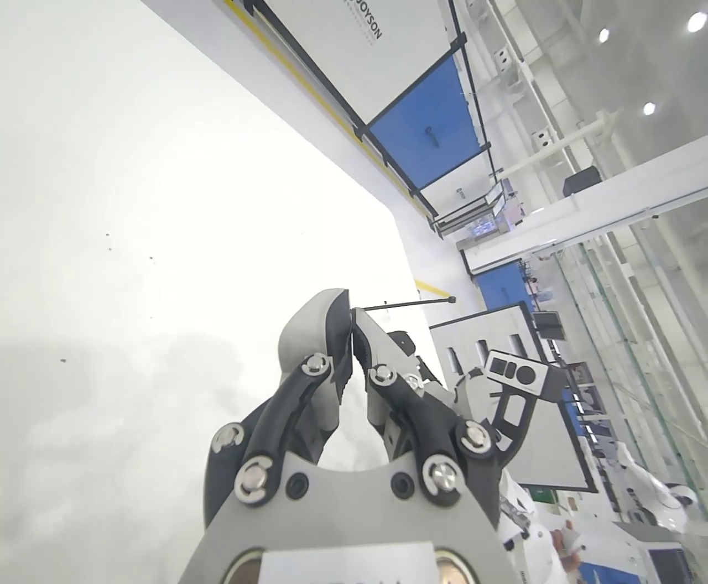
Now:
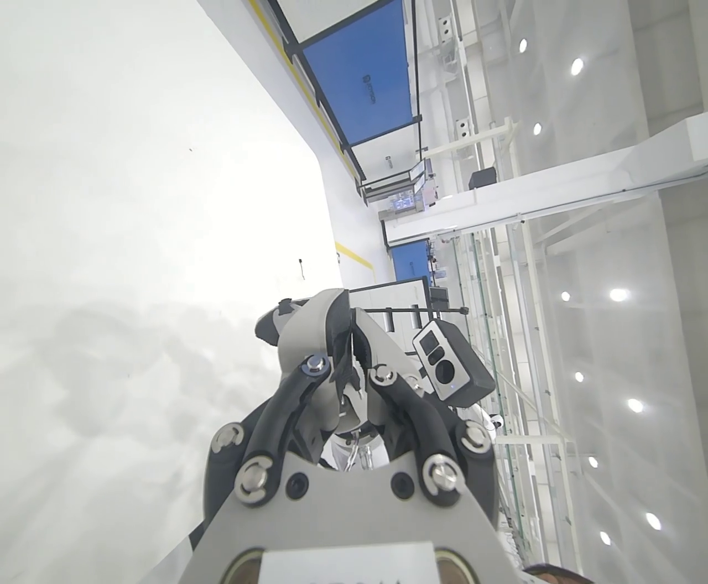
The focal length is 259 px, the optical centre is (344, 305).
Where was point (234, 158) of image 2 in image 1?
[325, 226]
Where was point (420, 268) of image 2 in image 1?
[515, 293]
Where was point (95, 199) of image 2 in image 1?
[240, 275]
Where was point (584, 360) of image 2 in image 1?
out of view
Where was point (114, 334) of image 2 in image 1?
[254, 373]
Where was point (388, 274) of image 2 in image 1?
[476, 303]
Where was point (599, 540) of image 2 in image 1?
out of view
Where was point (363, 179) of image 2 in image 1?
[435, 215]
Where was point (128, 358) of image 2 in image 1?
[263, 392]
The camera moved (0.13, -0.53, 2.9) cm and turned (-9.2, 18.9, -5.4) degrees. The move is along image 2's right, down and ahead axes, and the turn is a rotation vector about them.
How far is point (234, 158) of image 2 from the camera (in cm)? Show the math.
Match in image 1: (325, 226)
Lens distortion: small
With the camera's turn undone = (325, 226) rotated by (9.2, -18.9, 5.4) degrees = (240, 162)
Parallax in x = 240 − 234 = 6 px, too small to triangulate
Depth by eye ≈ 35.6 cm
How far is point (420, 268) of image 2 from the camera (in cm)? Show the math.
Match in image 1: (515, 293)
Lens distortion: small
With the camera's turn undone = (515, 293) rotated by (9.2, -18.9, 5.4) degrees = (415, 266)
Parallax in x = 415 − 420 = -5 px, too small to triangulate
Depth by eye ≈ 415.0 cm
